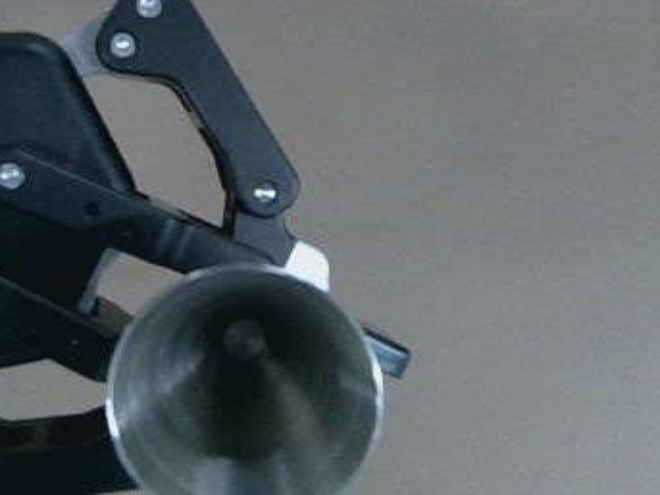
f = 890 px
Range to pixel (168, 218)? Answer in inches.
~7.7 inches
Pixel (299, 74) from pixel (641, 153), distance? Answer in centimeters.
~16.6 centimeters
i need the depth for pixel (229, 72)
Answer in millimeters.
~198 millimeters
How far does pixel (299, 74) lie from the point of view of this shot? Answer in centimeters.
~42.9 centimeters
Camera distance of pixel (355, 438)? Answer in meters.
~0.165 meters
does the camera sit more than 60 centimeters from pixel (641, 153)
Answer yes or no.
no
